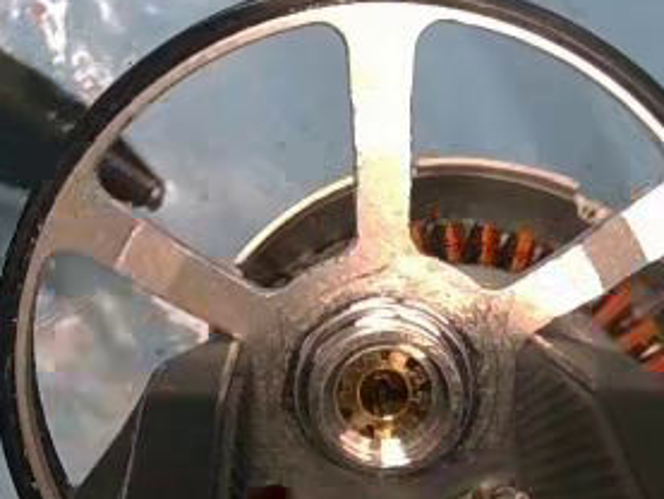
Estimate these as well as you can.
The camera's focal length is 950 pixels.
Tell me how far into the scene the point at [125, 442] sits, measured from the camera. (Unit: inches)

approx. 3.0 inches

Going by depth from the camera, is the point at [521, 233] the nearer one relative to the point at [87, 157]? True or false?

false

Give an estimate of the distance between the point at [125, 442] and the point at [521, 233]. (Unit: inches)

approx. 2.8 inches

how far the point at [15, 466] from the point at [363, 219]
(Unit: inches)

approx. 1.8 inches

